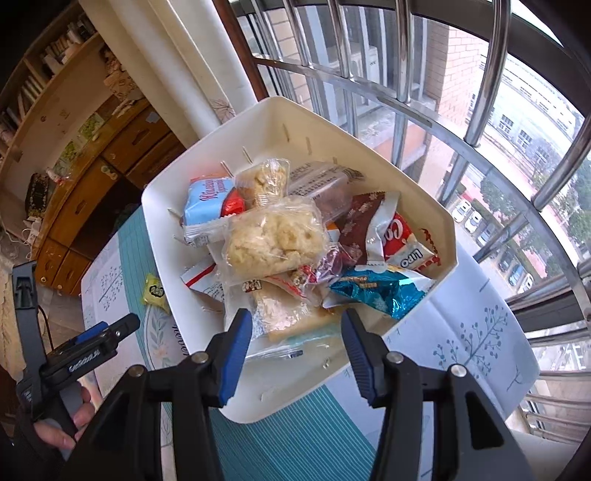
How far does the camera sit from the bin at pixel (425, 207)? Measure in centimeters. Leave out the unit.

17.7

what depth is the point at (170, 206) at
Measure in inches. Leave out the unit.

12.1

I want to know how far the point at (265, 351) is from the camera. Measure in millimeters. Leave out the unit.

170

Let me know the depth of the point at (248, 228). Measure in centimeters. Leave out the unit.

16.3

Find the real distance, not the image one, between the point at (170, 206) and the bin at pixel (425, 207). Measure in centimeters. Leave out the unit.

34.0

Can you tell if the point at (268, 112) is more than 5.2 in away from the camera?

Yes

